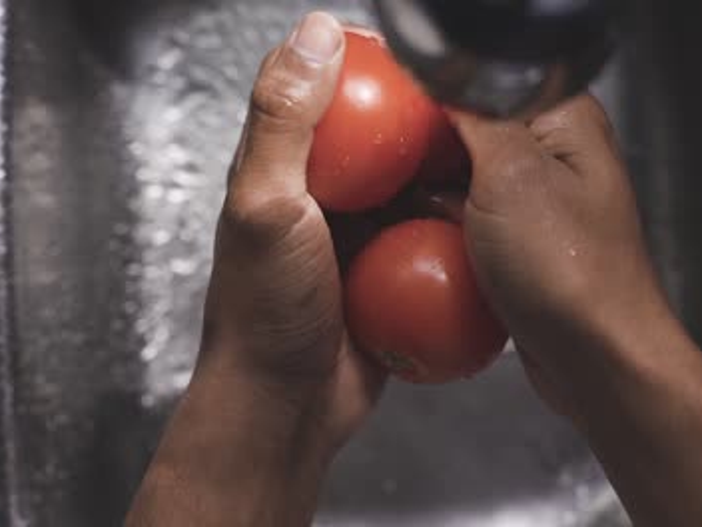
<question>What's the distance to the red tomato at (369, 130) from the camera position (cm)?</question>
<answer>approx. 53.3 cm</answer>
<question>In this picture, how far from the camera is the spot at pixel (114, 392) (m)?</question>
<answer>approx. 0.704 m</answer>
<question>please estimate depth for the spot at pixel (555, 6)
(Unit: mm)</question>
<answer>approx. 338 mm</answer>
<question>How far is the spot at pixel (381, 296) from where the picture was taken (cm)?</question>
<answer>approx. 55.2 cm</answer>
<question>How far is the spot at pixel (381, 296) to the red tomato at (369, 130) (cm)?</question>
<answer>approx. 6.1 cm</answer>
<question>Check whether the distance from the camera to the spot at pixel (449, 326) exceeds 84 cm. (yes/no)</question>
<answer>no</answer>
